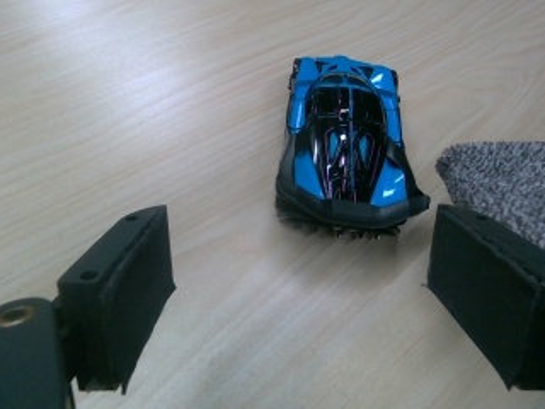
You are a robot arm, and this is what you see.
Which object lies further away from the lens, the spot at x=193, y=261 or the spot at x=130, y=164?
The spot at x=130, y=164, by depth.
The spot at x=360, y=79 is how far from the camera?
Looks like 22.7 cm.
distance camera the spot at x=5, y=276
Roughly 16.3 cm from the viewpoint.
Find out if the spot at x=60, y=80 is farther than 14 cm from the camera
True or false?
true
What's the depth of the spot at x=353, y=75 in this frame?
Estimated at 22.9 cm.
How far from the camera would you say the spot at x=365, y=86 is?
Estimated at 21.7 cm.
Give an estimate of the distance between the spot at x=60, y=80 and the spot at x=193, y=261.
About 16.9 cm apart.
